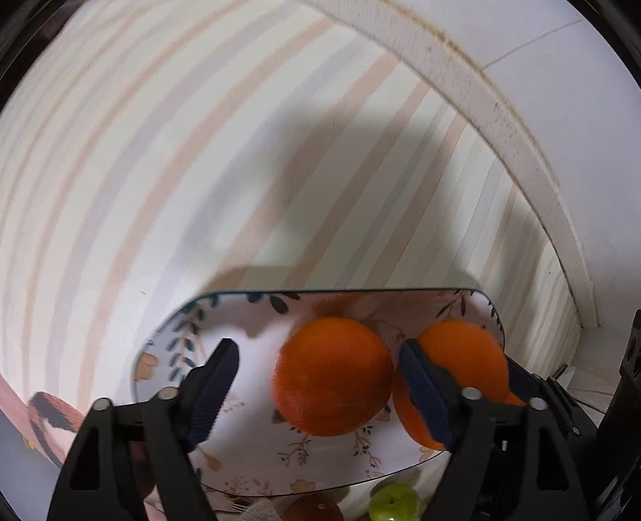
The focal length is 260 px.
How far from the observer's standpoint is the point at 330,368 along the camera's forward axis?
0.10 m

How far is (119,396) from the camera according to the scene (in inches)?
4.79

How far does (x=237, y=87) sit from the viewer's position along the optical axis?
0.14 metres

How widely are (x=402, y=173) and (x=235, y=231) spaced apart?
0.12m

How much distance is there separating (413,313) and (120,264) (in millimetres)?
190

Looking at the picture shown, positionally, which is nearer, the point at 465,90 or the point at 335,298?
the point at 335,298

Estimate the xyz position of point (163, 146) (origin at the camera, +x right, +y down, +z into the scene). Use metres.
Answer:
(-0.097, -0.072, 0.126)

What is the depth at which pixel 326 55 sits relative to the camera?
14.8 centimetres

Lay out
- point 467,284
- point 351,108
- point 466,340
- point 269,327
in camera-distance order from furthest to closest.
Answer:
point 467,284, point 351,108, point 269,327, point 466,340

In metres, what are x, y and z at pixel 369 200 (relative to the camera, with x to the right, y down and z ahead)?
(0.032, -0.039, 0.161)

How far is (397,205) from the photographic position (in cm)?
16.7

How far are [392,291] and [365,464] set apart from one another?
145 mm

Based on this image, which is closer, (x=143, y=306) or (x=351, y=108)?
(x=143, y=306)

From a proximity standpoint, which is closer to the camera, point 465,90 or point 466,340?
point 466,340

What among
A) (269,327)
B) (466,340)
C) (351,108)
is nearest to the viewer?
(466,340)

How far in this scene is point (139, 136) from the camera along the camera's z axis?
120 mm

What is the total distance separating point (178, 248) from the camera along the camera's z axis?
5.24 inches

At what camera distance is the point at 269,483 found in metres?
0.13

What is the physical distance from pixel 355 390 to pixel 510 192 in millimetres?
241

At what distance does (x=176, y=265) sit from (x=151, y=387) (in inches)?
2.91

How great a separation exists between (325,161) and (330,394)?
131 mm

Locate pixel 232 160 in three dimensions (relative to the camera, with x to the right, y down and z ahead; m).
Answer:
(-0.052, -0.060, 0.138)

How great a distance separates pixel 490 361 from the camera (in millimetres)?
102
